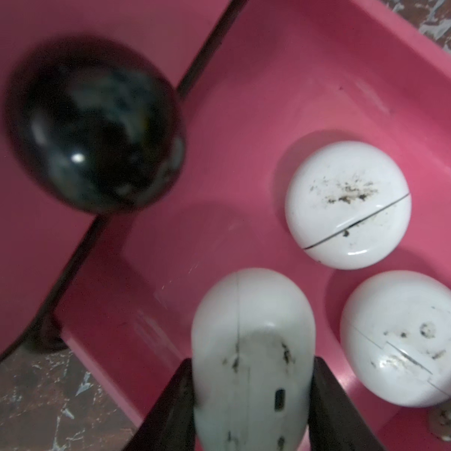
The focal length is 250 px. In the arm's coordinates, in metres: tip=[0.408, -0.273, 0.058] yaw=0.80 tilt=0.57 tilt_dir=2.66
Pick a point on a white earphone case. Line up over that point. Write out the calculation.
White earphone case: pixel (253, 332)
Where the gripper would land: (251, 367)
Error right in the image ≈ 0.005 m
Error up in the image ≈ 0.020 m
Image right, in the arm's axes = (cos(yaw), sin(yaw)) = (cos(0.80), sin(0.80)) = (0.697, 0.717)
Image up, in the arm's axes = (-sin(yaw), cos(yaw)) = (-0.717, 0.697)
Move = error right × image right + error up × image up = 0.005 × (0.697, 0.717) + 0.020 × (-0.717, 0.697) = (-0.011, 0.018) m
New position = tip + move = (0.408, -0.273) + (-0.011, 0.018) = (0.397, -0.255) m
Length of the move = √((-0.011)² + 0.018²) = 0.021 m
Lined up already (within 0.02 m)? 0.021 ≥ 0.02, so no
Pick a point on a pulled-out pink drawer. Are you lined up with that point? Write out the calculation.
Pulled-out pink drawer: pixel (242, 117)
Where the gripper would land: (251, 367)
Error right in the image ≈ -0.008 m
Error up in the image ≈ 0.103 m
Image right, in the arm's axes = (cos(yaw), sin(yaw)) = (cos(0.80), sin(0.80)) = (0.697, 0.717)
Image up, in the arm's axes = (-sin(yaw), cos(yaw)) = (-0.717, 0.697)
Move = error right × image right + error up × image up = -0.008 × (0.697, 0.717) + 0.103 × (-0.717, 0.697) = (-0.079, 0.066) m
New position = tip + move = (0.408, -0.273) + (-0.079, 0.066) = (0.329, -0.207) m
Length of the move = √((-0.079)² + 0.066²) = 0.103 m
Lined up (within 0.02 m)? 0.103 ≥ 0.02, so no
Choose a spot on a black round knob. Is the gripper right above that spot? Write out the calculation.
Black round knob: pixel (94, 129)
Where the gripper would land: (251, 367)
Error right in the image ≈ -0.014 m
Error up in the image ≈ 0.060 m
Image right, in the arm's axes = (cos(yaw), sin(yaw)) = (cos(0.80), sin(0.80)) = (0.697, 0.717)
Image up, in the arm's axes = (-sin(yaw), cos(yaw)) = (-0.717, 0.697)
Move = error right × image right + error up × image up = -0.014 × (0.697, 0.717) + 0.060 × (-0.717, 0.697) = (-0.053, 0.032) m
New position = tip + move = (0.408, -0.273) + (-0.053, 0.032) = (0.355, -0.241) m
Length of the move = √((-0.053)² + 0.032²) = 0.062 m
Lined up (within 0.02 m)? 0.062 ≥ 0.02, so no
